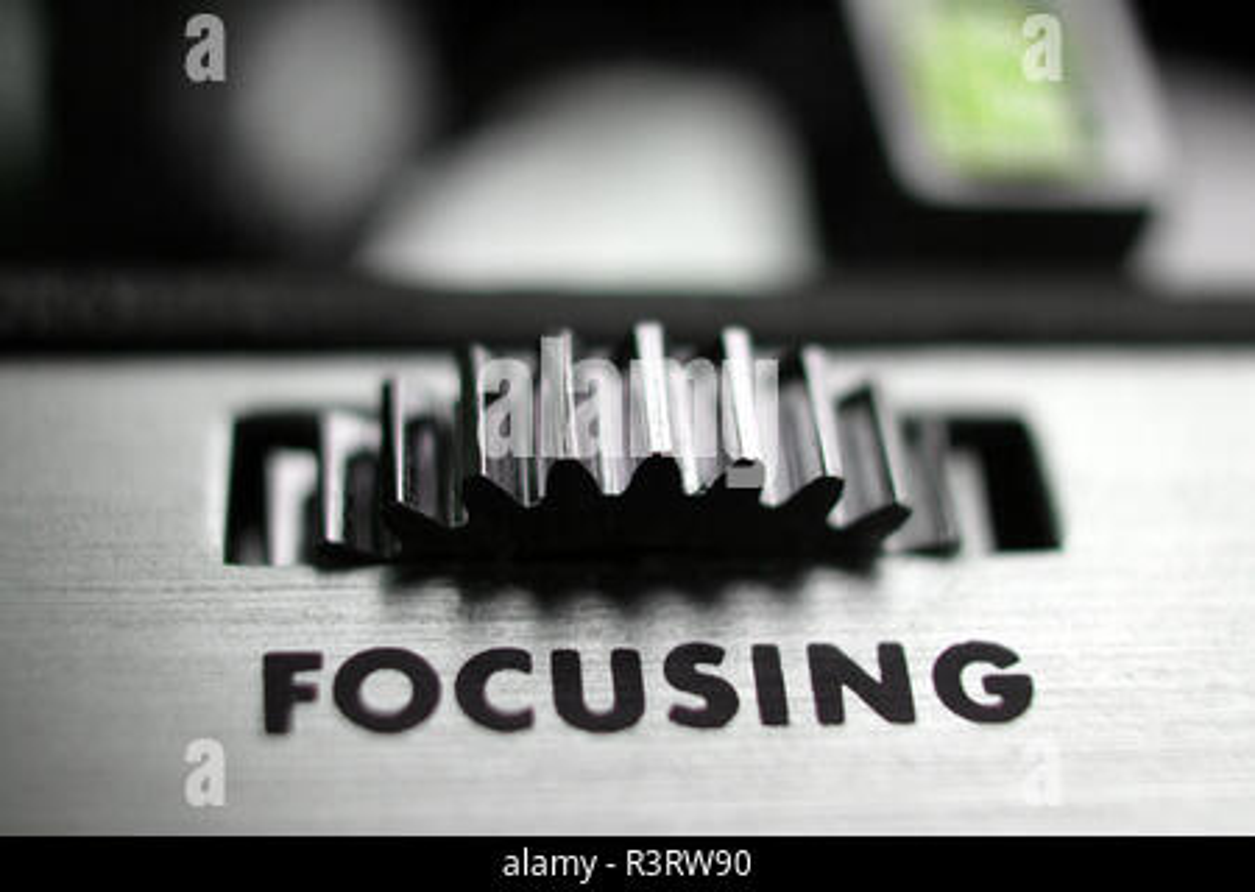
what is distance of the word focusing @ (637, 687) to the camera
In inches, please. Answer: about 2.1in
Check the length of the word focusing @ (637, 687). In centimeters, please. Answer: about 1.8cm
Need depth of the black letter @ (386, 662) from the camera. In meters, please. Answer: about 0.052m
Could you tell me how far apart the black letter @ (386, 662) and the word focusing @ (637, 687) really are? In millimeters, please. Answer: about 6mm
